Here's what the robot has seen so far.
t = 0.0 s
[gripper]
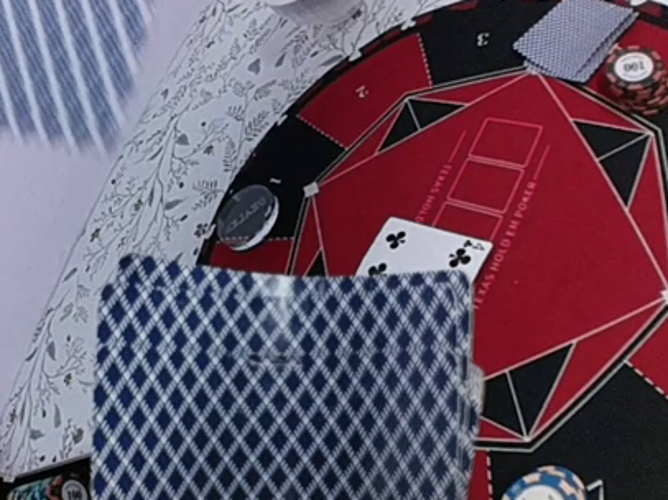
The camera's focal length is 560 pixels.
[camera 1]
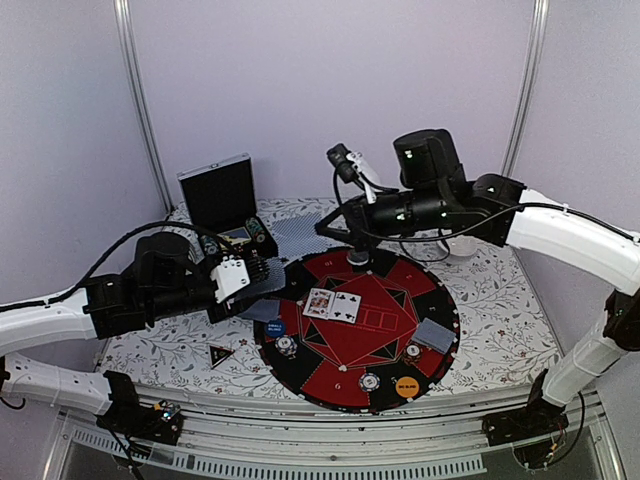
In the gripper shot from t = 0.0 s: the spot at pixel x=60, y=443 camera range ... 18.7 inches
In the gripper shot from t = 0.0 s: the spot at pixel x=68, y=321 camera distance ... 22.3 inches
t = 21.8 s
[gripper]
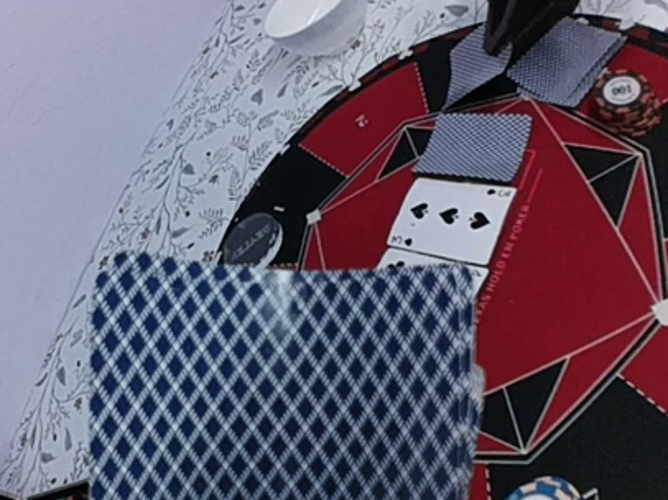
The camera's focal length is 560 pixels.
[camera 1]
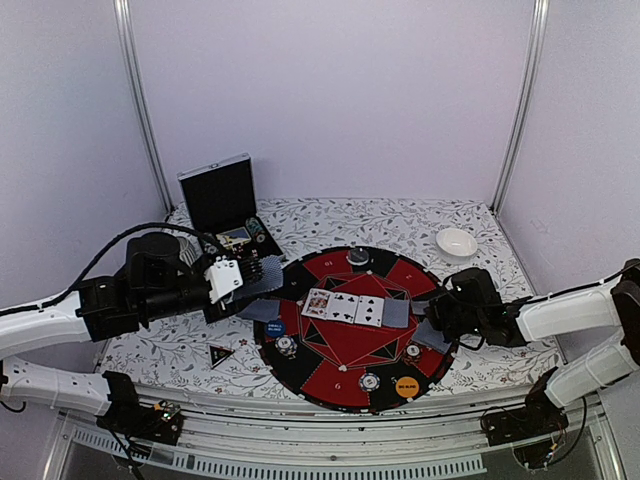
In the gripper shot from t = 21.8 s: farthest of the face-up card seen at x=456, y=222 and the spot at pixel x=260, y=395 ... The face-up card seen at x=456, y=222
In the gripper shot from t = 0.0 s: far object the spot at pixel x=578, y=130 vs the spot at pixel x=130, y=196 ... The spot at pixel x=130, y=196
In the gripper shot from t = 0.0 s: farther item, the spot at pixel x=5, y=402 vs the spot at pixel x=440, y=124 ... The spot at pixel x=5, y=402
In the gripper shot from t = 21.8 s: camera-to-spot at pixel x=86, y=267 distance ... 25.9 inches
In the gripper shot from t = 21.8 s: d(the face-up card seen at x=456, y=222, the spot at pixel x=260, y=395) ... 13.0 inches
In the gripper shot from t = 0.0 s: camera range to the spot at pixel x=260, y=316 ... 2.9 inches
